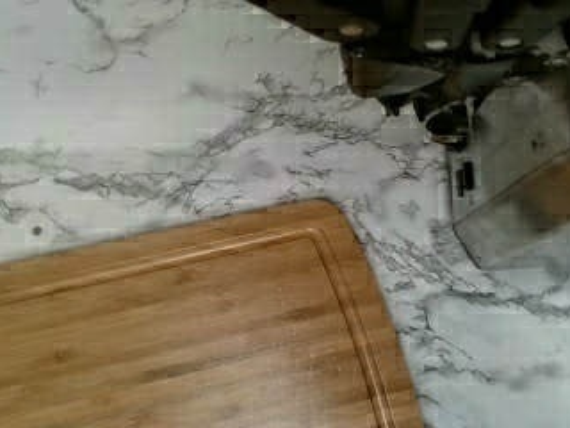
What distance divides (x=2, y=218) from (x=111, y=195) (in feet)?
0.231

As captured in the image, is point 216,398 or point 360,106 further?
point 360,106

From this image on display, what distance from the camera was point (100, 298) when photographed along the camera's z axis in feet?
1.102

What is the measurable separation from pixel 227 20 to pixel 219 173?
0.115 metres

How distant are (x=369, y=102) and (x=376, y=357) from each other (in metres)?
0.171

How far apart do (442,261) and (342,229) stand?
70 millimetres

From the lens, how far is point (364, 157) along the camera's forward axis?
1.212 feet

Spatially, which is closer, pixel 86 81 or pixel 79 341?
pixel 79 341

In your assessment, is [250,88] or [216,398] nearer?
[216,398]

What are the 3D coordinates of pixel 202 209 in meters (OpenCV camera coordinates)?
(-0.054, -0.003, 0.365)

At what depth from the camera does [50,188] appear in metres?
0.372

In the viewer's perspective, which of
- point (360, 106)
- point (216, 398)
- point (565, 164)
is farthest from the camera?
point (360, 106)

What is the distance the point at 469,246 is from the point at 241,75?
19.3 cm

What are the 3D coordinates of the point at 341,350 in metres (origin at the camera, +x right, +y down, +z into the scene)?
(0.033, 0.080, 0.323)

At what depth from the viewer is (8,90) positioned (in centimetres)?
39.0

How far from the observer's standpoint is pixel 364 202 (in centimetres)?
36.3

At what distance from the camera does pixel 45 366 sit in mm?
328

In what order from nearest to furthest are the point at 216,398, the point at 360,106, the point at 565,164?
the point at 565,164
the point at 216,398
the point at 360,106

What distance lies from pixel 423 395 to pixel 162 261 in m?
0.178

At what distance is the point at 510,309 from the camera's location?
0.342m

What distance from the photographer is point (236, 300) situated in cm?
33.3

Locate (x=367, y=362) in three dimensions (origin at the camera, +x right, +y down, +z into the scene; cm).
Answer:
(4.9, 8.7, 32.1)

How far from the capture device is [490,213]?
0.900 feet
